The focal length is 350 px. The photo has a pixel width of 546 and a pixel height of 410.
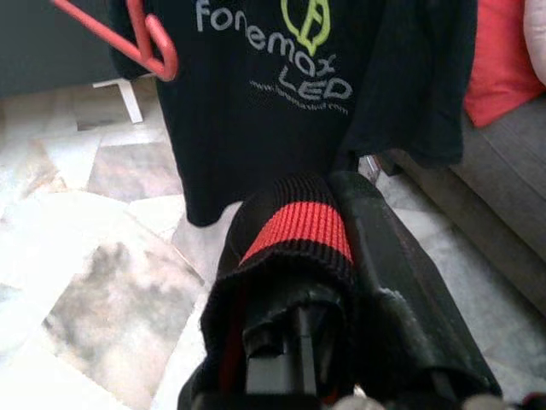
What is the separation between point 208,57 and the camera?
1.469 feet

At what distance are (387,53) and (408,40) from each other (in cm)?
2.3

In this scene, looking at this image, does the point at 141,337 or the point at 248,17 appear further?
the point at 141,337

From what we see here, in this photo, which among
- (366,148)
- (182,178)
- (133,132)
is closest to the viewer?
(366,148)

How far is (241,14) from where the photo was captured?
1.325ft

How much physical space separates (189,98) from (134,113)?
80.6 centimetres

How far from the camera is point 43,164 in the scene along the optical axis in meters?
1.086

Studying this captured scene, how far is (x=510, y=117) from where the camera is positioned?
66.1 centimetres

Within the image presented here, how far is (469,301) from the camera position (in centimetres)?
85.5

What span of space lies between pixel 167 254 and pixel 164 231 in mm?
77

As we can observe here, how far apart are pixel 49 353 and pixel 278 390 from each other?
0.879 metres

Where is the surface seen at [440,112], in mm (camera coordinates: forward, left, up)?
(378, -181, 99)

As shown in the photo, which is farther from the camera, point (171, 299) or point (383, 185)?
point (383, 185)

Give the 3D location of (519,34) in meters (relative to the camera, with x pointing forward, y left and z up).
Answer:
(0.603, -0.425, 0.293)

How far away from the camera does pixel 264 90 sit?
1.535 feet

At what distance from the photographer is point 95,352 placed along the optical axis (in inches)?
29.26

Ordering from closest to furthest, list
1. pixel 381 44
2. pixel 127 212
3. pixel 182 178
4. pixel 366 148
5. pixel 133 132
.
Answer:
1. pixel 381 44
2. pixel 366 148
3. pixel 182 178
4. pixel 127 212
5. pixel 133 132

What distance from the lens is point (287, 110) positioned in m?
0.475

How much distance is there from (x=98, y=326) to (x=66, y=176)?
1.703 feet

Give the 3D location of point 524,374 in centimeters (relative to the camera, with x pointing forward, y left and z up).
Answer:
(76.3, -54.7, -37.7)

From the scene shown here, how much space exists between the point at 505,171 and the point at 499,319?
0.389 meters

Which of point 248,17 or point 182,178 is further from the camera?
point 182,178

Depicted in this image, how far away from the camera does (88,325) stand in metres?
0.779
